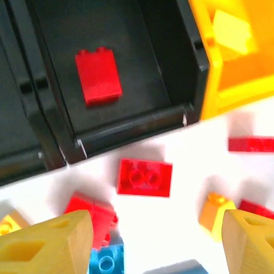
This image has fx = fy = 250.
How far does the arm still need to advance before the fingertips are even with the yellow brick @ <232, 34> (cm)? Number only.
18.8
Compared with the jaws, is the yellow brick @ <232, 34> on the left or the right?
right
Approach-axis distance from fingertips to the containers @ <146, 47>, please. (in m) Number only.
0.195
